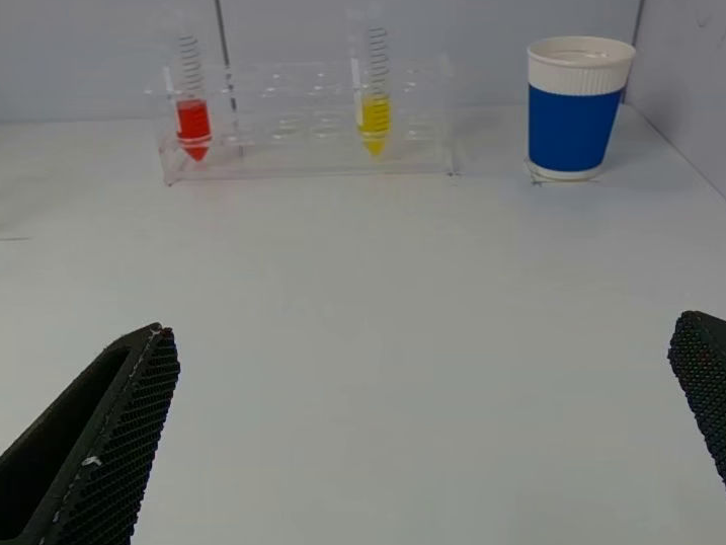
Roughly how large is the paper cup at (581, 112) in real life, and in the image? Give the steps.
Physical size ≈ 10.9 cm
Edge pixels: (581, 36), (581, 178)
Size in pixels = 178 − 36 = 142 px
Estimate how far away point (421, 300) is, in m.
0.392
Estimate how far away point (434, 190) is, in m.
0.511
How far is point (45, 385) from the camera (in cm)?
34.0
